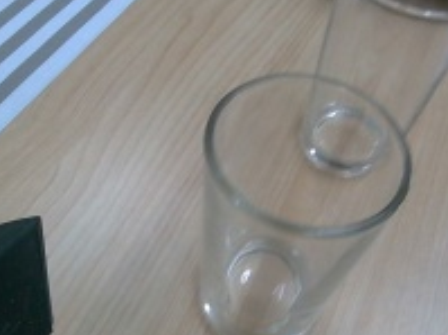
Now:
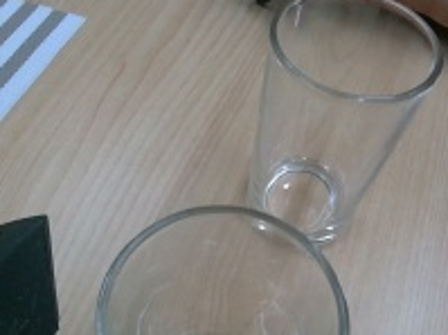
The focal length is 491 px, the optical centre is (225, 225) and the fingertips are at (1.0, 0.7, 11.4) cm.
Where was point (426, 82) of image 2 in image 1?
out of view
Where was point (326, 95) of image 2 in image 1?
[393, 13]
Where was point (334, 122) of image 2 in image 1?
[391, 56]
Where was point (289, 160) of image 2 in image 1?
[339, 105]
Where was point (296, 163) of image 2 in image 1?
[345, 107]
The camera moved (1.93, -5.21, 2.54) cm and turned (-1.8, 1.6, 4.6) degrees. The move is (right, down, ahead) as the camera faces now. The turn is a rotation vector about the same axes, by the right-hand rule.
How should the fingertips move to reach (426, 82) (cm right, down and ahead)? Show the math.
Match in image 1: out of view, so can't triangulate
Estimated depth ≈ 16.9 cm
Right of the camera = (x - centre x) * depth / focal length = (426 - 225) * 16.9 / 491 = 6.9 cm
Down from the camera = (y - centre y) * depth / focal length = (82 - 225) * 16.9 / 491 = -4.9 cm
From the fingertips = (right, down, depth) - fingertips = (6.9, -4.9, 16.9) - (1.0, 0.7, 11.4) = (5.9, -5.6, 5.5) cm
If I closed now, would that point be between the fingertips? no
